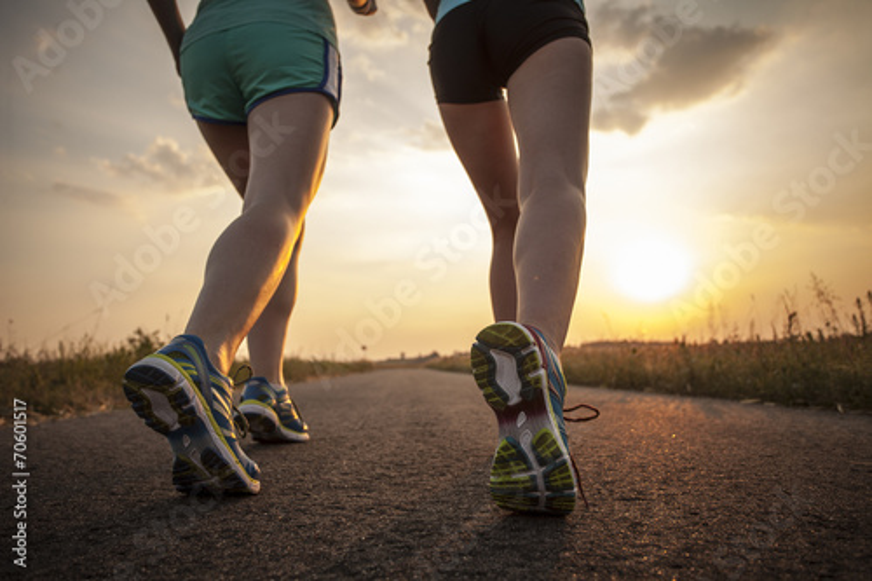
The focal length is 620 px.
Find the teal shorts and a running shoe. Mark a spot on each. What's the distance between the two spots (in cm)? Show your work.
Teal shorts: at (257, 70), depth ≈ 117.1 cm
Running shoe: at (525, 421), depth ≈ 80.8 cm
Offset in the image plane ≈ 74.6 cm
Depth offset = 117.1 − 80.8 = 36.3 cm
Total distance = √(offset in the image plane² + depth offset²) = √(74.6² + 36.3²) = 83.0 cm
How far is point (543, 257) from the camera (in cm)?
93.8
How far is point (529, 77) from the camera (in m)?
1.045
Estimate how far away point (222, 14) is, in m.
1.223
